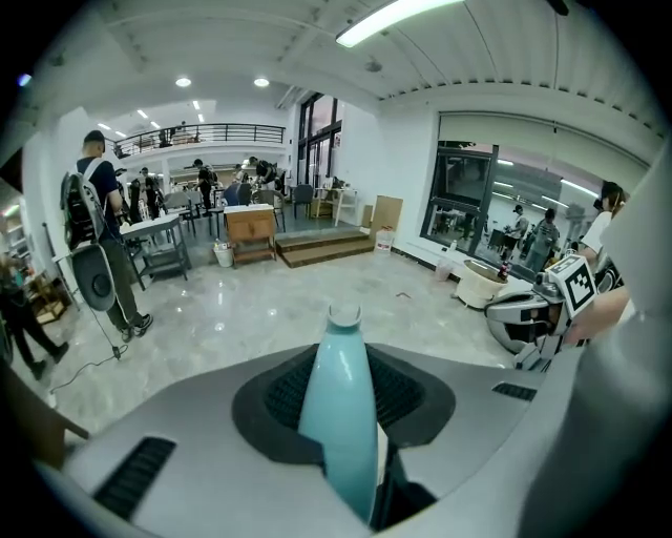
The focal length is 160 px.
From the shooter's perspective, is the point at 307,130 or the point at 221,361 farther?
the point at 307,130

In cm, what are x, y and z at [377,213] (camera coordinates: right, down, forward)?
(79.0, -107.8, 291.7)

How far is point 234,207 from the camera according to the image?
5.673 ft

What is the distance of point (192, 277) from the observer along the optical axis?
156.1 centimetres

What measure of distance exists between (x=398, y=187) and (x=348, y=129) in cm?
197.2

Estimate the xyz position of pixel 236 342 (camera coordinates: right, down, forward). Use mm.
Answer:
(-723, 527, 981)

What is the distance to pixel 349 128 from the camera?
9.366ft

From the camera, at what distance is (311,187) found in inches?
118.25

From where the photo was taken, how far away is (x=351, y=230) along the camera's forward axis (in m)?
3.028

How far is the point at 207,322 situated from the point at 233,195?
1.872 meters

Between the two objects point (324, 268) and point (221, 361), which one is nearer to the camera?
point (221, 361)

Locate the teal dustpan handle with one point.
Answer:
[339,420]

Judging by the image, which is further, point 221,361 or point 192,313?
point 192,313

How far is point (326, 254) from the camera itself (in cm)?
223.9

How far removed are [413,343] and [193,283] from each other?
91.96 inches

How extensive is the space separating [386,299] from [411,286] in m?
0.488

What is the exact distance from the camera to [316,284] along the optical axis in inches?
68.07

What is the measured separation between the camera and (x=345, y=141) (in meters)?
3.045
